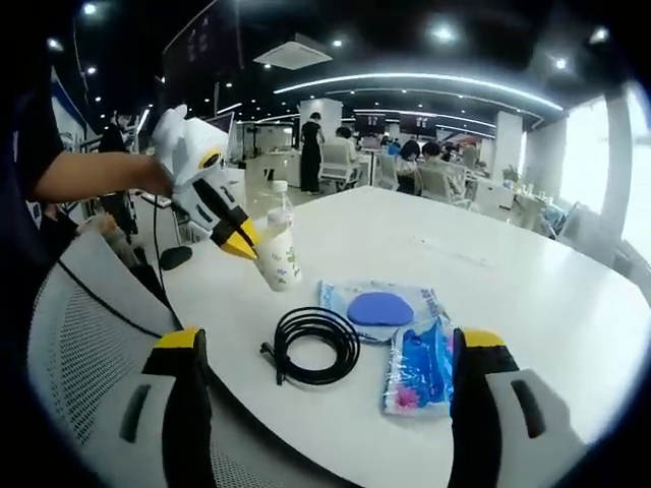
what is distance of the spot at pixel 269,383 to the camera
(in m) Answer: 0.22
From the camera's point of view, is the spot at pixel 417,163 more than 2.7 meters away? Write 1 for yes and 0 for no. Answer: 0
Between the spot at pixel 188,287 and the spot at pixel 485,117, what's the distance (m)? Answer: 6.14
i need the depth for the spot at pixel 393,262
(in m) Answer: 0.49
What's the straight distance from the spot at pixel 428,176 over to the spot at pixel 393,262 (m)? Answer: 1.93
